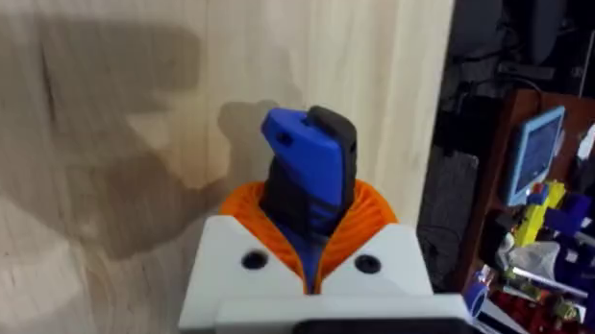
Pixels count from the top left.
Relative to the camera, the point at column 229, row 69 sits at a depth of 183mm.
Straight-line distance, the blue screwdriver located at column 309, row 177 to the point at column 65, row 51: 108mm.
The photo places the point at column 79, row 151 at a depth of 148mm.
